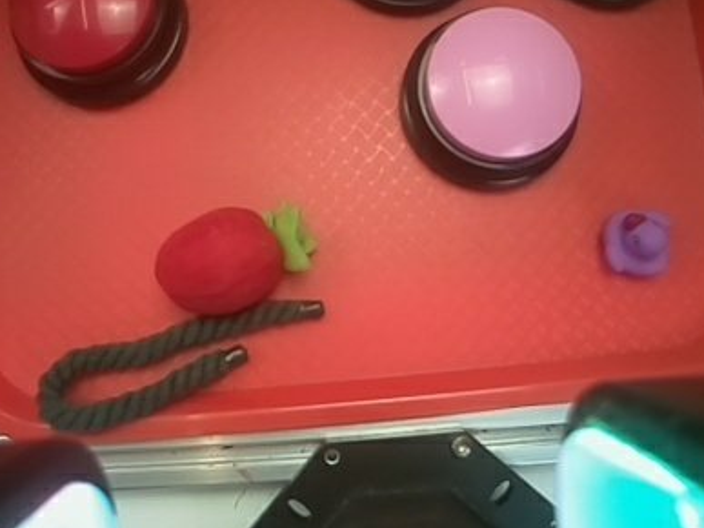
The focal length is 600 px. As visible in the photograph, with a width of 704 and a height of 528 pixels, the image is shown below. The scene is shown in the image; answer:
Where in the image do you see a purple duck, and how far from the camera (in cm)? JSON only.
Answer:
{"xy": [637, 243], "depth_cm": 28.0}

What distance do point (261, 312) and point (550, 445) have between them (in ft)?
0.501

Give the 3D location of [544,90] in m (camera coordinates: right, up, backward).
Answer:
(0.086, 0.078, -0.267)

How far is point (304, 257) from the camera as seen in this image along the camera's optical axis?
0.924 feet

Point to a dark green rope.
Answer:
[120, 357]

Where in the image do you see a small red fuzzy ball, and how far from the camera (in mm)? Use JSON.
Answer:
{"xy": [219, 261], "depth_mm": 255}

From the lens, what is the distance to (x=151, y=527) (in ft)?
0.930

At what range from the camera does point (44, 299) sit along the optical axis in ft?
0.950

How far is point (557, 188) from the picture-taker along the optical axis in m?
0.300

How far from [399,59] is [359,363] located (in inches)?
6.05

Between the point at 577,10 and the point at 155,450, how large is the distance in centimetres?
30.6

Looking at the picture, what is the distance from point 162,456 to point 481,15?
0.252 meters

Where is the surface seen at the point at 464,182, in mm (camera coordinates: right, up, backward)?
(56, 40, -299)

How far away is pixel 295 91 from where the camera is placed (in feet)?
0.987

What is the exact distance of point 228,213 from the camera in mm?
265

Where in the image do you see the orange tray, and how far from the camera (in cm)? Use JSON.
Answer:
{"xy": [524, 312], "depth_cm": 29.5}

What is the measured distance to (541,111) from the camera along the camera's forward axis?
0.267 meters

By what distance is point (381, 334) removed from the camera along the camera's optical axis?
292 mm
